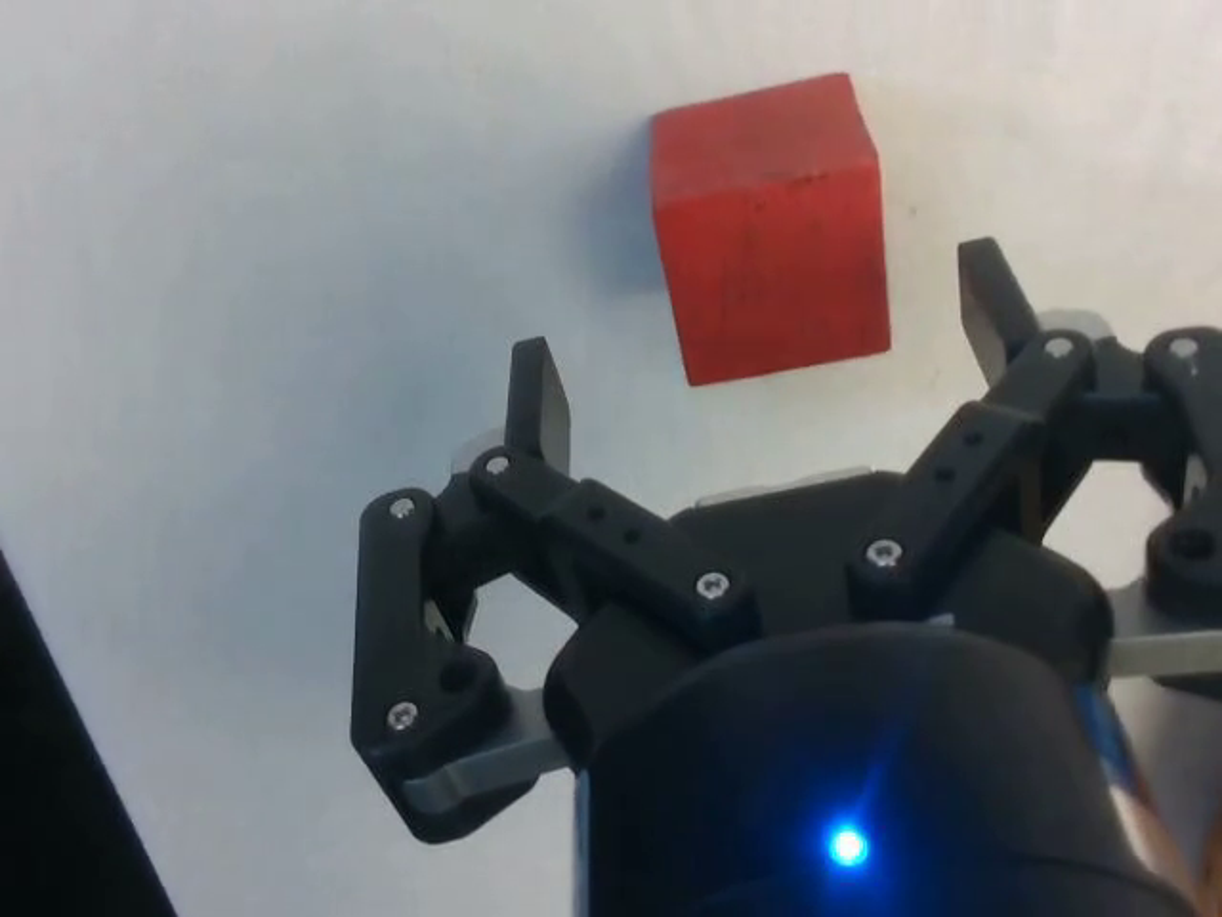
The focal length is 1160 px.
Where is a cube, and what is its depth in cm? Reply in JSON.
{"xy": [768, 224], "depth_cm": 24.8}
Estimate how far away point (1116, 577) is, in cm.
38.2
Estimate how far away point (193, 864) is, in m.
0.505
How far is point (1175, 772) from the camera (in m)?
0.445
